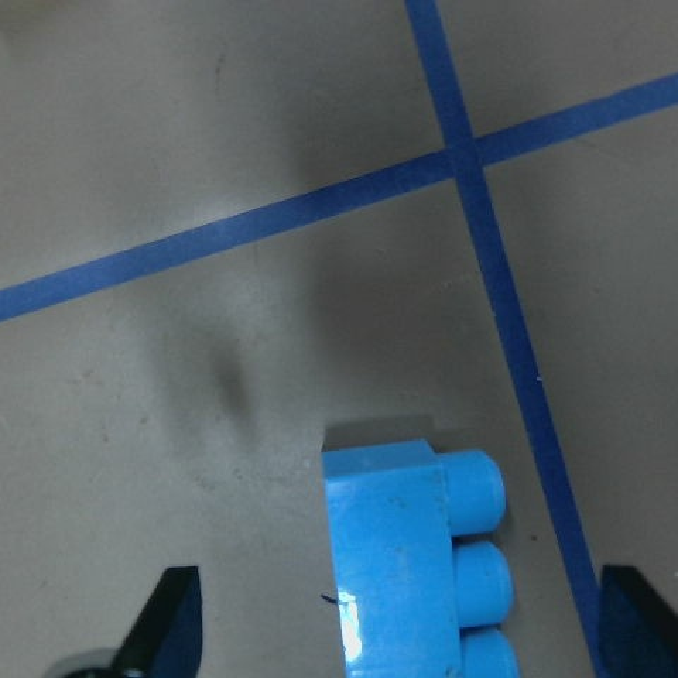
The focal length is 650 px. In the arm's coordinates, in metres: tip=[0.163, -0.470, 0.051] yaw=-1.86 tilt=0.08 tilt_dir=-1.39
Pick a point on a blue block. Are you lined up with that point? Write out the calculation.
Blue block: at (424, 599)
Where the gripper would land: (386, 520)
Gap right in the picture ~ 0.011 m
Gap up in the picture ~ -0.026 m
Picture right, in the arm's axes = (cos(yaw), sin(yaw)) = (cos(-1.86), sin(-1.86)) = (-0.285, -0.958)
Picture up, in the arm's axes = (-sin(yaw), cos(yaw)) = (0.958, -0.285)
Move = gap right * picture right + gap up * picture up = 0.011 * (-0.285, -0.958) + (-0.026) * (0.958, -0.285) = (-0.028, -0.003) m
Goal = tip + move = (0.163, -0.470) + (-0.028, -0.003) = (0.135, -0.473) m
Distance to move = sqrt((-0.028)**2 + (-0.003)**2) = 0.028 m
Lined up (within 0.02 m)? 0.028 >= 0.02, so no
